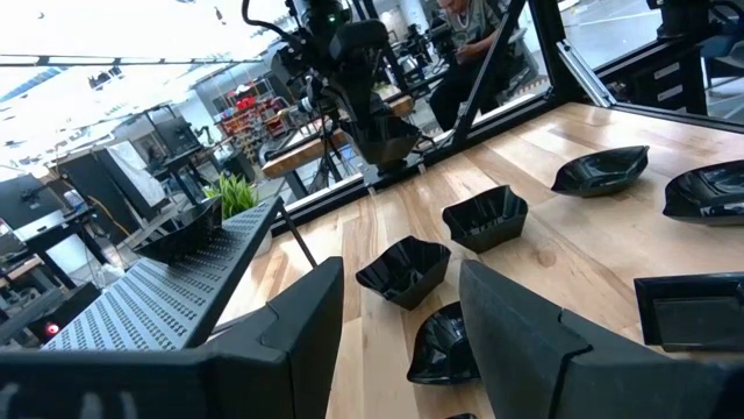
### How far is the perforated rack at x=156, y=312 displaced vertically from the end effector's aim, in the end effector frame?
Aligning the fingers with the perforated rack at x=156, y=312, as seen in the wrist camera, takes a vertical move of 13.8 centimeters down.

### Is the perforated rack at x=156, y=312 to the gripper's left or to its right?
With respect to the fingers, the perforated rack at x=156, y=312 is located on the left.

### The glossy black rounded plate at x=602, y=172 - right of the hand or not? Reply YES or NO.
YES.

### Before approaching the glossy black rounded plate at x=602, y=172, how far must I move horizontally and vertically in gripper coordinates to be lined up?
To line the gripper up with the glossy black rounded plate at x=602, y=172 in its own frame, it should move 24.3 centimeters right and 4.5 centimeters down.

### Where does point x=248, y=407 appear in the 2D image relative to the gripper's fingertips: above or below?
In the 2D image, point x=248, y=407 is below the gripper's fingertips.

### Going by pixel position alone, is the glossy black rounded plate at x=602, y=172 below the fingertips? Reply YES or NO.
NO.

